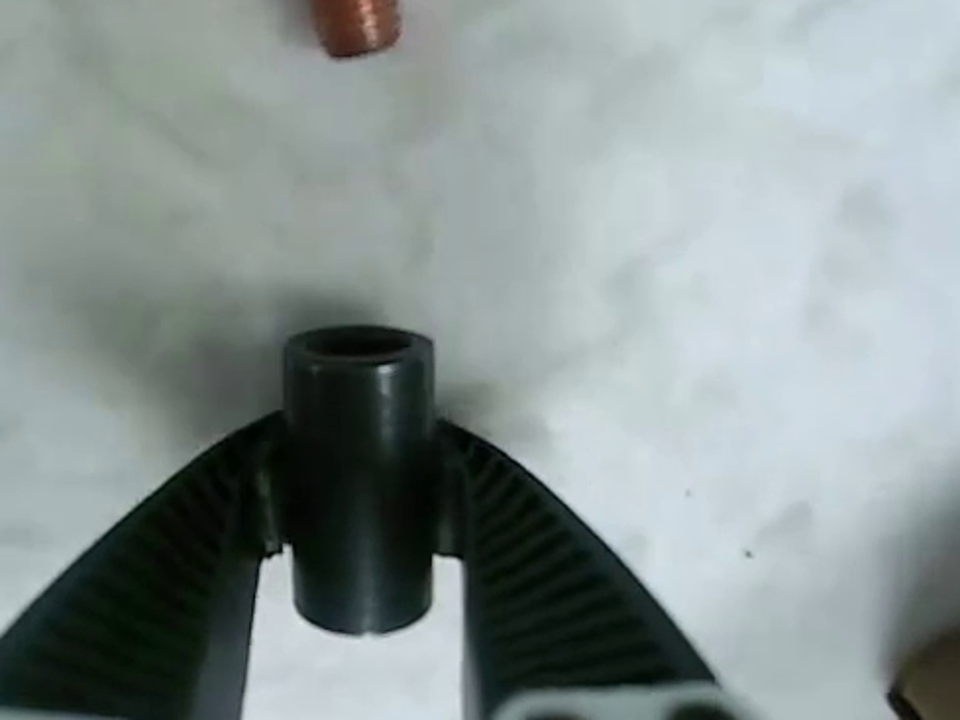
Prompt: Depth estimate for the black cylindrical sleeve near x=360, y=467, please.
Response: 10.3cm

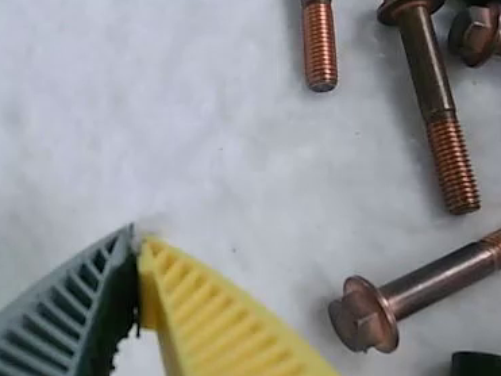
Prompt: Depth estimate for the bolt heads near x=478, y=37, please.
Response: 17.6cm

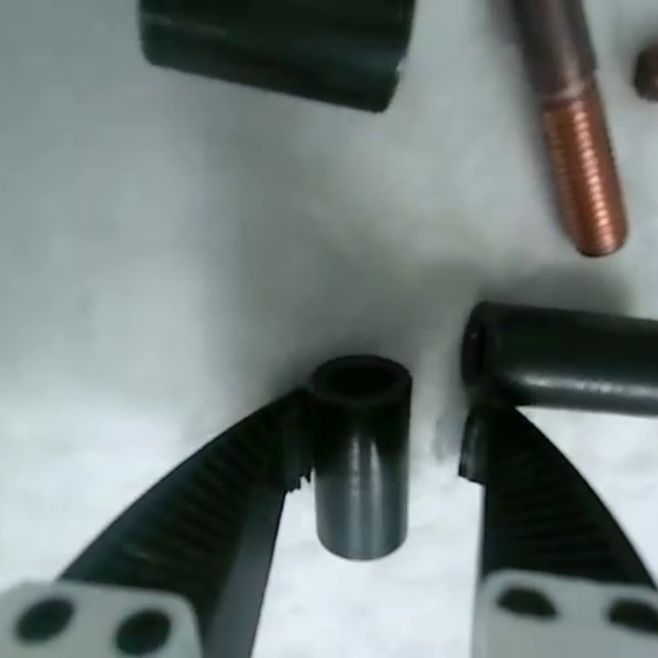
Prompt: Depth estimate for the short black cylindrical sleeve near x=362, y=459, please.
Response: 10.3cm

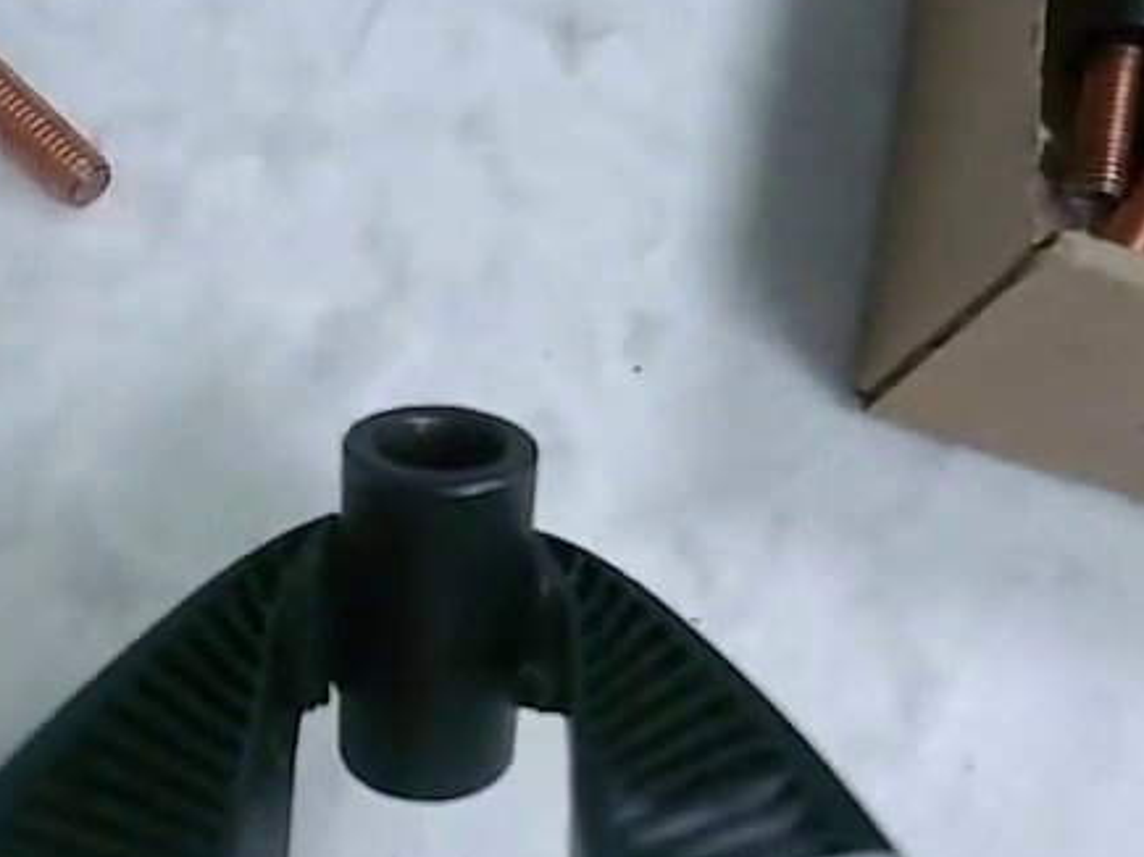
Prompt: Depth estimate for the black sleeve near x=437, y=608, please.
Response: 11.4cm

